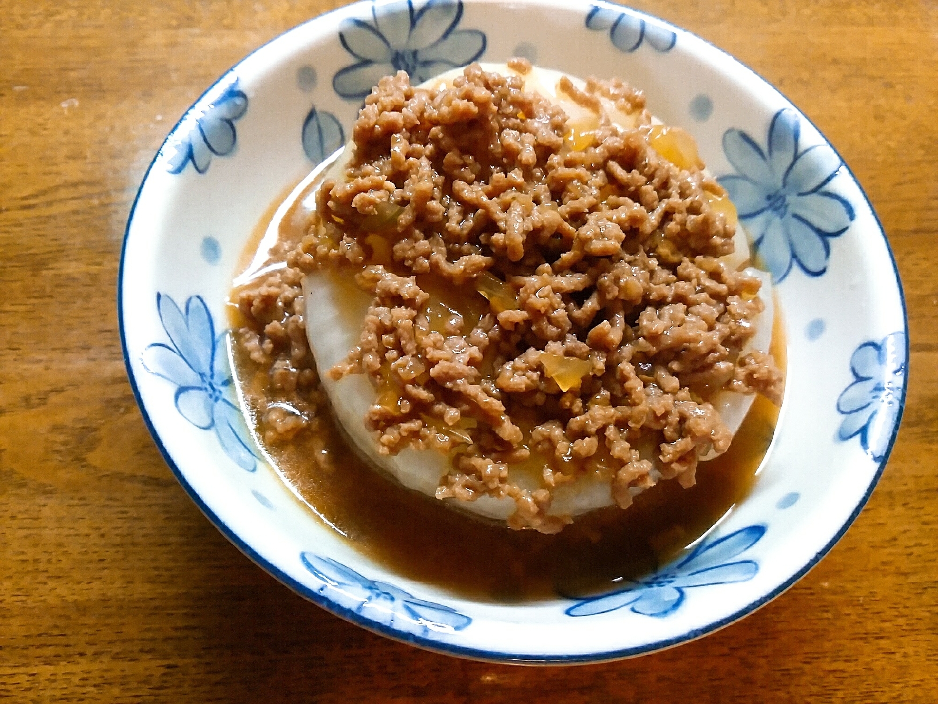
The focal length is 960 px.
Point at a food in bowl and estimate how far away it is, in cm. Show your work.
Location: (513, 312)
Edges: (250, 266), (780, 357)
Span in pixels = sqrt((780 - 250)^2 + (357 - 266)^2) = 538 px
Physical span: about 11.0 cm
Distance from the camera = focal length * physical span / span in pixels = 960 * 11.0 / 538 = 19.6 cm
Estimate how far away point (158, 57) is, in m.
0.27
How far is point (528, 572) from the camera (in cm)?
21.3
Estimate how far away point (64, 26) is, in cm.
26.7
